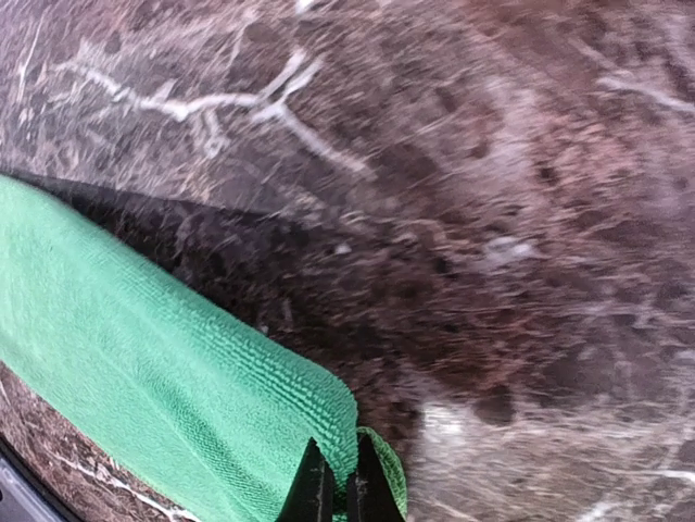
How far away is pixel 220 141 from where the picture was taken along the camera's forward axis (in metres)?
0.14

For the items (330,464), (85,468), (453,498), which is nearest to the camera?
(330,464)

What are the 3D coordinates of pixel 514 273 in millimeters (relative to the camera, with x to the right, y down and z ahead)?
(57, 4, 111)

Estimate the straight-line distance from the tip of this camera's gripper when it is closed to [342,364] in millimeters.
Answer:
42

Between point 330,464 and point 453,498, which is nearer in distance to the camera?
point 330,464

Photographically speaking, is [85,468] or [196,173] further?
[85,468]

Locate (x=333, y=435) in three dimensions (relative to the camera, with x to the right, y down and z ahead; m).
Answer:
(-0.001, 0.040, 0.079)

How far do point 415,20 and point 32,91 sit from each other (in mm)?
256

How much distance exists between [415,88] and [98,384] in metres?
0.21

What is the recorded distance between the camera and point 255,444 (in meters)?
0.13

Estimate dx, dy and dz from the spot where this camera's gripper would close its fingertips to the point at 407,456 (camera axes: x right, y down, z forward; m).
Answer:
(0.027, 0.023, 0.035)

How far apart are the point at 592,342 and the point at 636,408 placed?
1.46 inches

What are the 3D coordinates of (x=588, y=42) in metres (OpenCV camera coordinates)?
(0.086, -0.075, 0.093)

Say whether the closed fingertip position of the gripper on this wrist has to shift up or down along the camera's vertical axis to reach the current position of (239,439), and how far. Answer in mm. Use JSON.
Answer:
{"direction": "down", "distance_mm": 18}

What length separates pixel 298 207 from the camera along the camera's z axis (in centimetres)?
13.1

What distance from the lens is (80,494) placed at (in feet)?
0.71

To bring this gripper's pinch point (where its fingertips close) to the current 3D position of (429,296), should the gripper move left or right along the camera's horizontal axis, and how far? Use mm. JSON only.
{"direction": "right", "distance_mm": 30}

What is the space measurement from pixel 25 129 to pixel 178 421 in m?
0.22

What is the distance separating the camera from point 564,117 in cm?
10.0

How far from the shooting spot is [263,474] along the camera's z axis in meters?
0.13

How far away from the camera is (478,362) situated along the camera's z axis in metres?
0.12

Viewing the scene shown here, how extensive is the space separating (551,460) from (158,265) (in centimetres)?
18.3

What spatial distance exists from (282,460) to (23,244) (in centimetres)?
21.0

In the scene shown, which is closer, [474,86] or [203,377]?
[474,86]

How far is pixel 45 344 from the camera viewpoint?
0.18 meters

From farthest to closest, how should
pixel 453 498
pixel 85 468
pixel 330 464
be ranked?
1. pixel 85 468
2. pixel 453 498
3. pixel 330 464

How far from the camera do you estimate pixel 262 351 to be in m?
0.11
